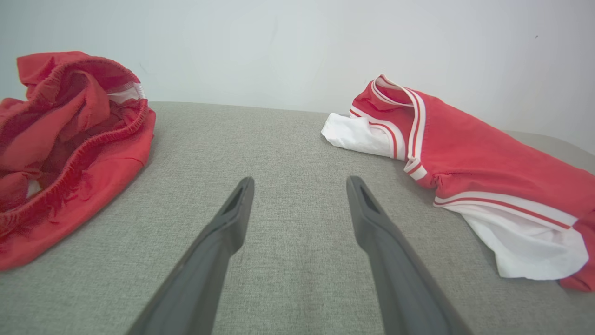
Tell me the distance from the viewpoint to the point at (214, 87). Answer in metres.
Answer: 0.589 m
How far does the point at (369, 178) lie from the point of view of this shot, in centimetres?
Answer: 26.5 cm
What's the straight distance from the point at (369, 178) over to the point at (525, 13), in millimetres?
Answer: 657 mm
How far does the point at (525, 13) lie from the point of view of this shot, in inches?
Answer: 19.8 in
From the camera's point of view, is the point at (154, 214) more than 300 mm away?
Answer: No
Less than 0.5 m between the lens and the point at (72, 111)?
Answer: Yes
